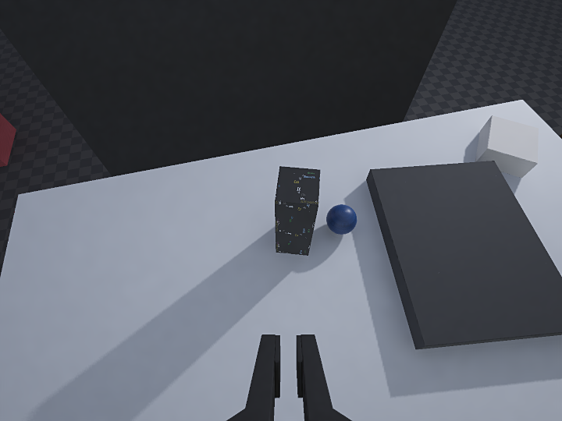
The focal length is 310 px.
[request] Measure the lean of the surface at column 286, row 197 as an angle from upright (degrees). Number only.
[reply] 90
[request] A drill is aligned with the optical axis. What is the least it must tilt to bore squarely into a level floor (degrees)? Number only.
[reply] 31
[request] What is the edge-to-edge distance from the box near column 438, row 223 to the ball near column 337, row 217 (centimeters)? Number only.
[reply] 4
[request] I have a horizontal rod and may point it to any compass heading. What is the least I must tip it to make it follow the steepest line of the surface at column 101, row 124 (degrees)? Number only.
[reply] 90
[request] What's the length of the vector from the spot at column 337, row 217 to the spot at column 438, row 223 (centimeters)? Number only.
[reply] 13
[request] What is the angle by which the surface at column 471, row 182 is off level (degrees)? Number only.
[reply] 0
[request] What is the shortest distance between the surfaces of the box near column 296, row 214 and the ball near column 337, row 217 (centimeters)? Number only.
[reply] 2
